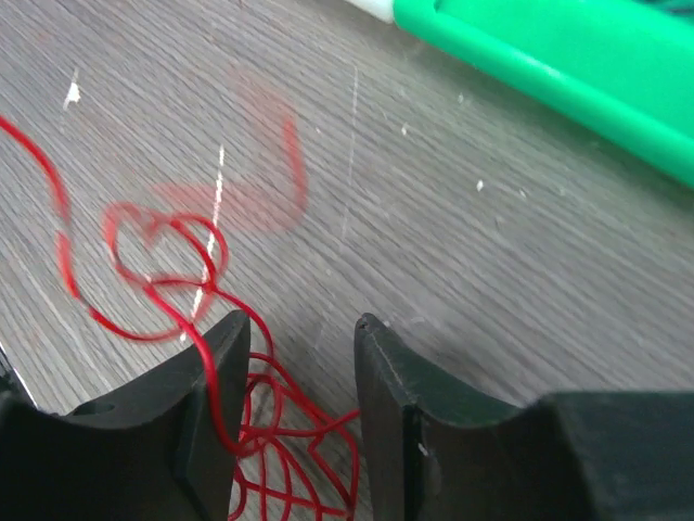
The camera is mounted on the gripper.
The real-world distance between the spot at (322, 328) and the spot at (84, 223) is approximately 120 millimetres.
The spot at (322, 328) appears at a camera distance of 158 millimetres.
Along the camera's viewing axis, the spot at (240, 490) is 149 millimetres out.
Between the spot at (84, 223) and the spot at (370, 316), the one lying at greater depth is the spot at (84, 223).
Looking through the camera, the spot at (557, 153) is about 158 millimetres away.
